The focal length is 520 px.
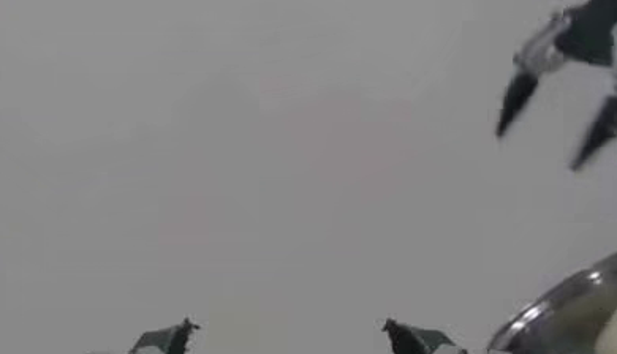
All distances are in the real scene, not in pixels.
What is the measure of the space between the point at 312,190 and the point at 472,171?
0.687ft

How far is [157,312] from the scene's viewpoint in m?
0.62

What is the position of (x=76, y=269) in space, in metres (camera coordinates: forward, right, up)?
(0.612, -0.286, -0.113)

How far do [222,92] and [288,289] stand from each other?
26.5 centimetres

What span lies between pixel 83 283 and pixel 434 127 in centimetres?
48.9

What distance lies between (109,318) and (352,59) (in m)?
0.45

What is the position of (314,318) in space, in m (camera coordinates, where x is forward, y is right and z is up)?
(0.648, 0.006, -0.178)

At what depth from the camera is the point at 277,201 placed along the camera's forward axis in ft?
2.17

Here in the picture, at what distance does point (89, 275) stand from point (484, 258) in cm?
49.9

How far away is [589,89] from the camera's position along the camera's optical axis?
2.356 ft

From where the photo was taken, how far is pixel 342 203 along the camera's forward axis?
672 mm

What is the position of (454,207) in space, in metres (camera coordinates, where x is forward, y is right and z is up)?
(0.688, 0.186, -0.041)

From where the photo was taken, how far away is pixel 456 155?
697 mm

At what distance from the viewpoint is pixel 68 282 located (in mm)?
608

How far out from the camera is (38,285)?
1.974 feet

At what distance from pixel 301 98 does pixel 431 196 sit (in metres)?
0.21

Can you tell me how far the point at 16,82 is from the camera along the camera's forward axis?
0.62 meters

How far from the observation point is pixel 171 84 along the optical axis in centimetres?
65.8
